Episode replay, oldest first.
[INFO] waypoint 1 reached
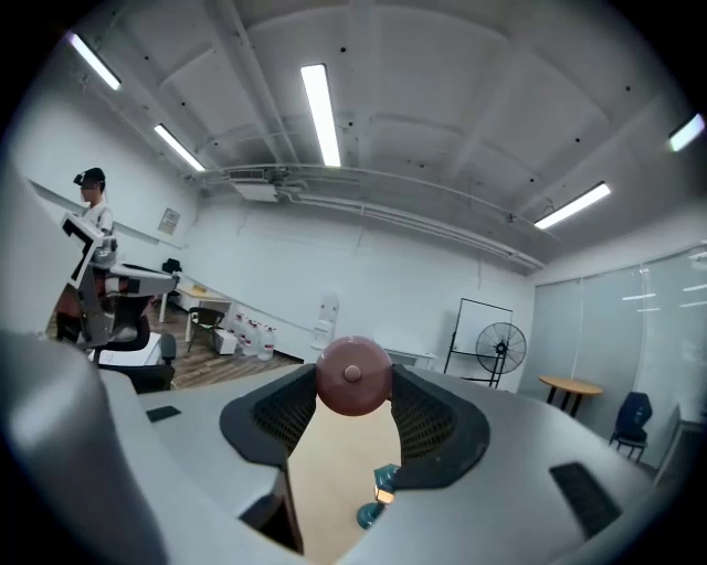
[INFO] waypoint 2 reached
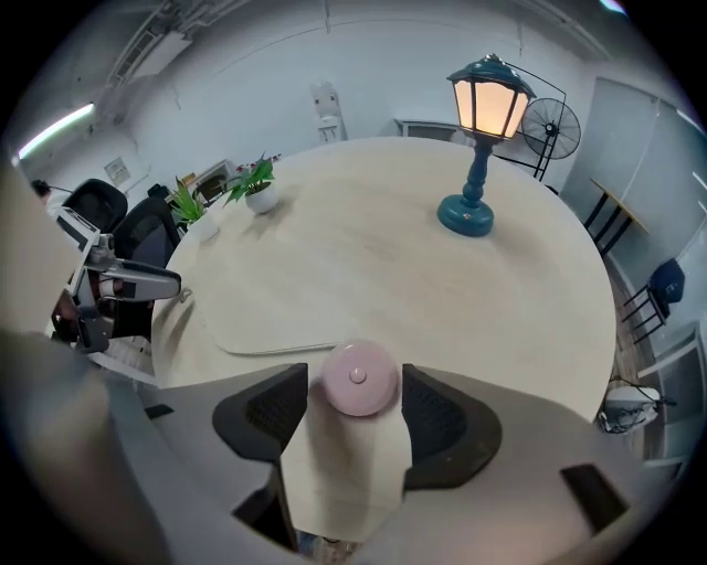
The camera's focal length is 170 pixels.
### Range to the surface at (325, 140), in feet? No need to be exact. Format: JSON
{"estimate_ft": 6}

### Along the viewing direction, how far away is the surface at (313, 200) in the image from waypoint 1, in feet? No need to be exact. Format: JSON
{"estimate_ft": 9}

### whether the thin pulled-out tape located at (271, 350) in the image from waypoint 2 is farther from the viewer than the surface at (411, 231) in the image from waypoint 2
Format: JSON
{"estimate": false}

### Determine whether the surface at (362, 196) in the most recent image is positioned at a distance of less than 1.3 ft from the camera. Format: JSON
{"estimate": true}

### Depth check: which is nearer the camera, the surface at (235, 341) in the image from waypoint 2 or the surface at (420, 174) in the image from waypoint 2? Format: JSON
{"estimate": "surface at (235, 341) in the image from waypoint 2"}

